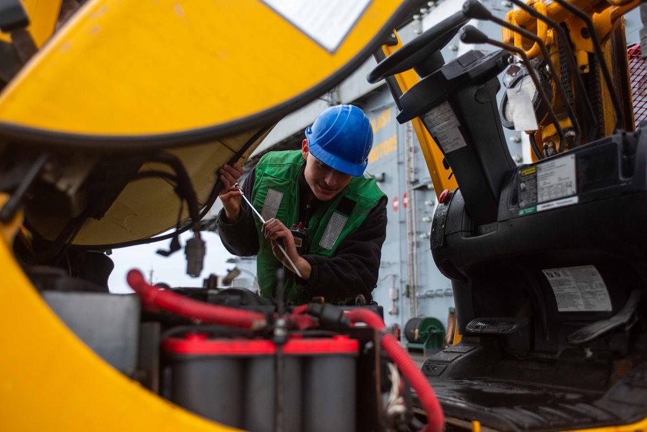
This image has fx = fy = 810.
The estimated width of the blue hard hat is 23 cm.
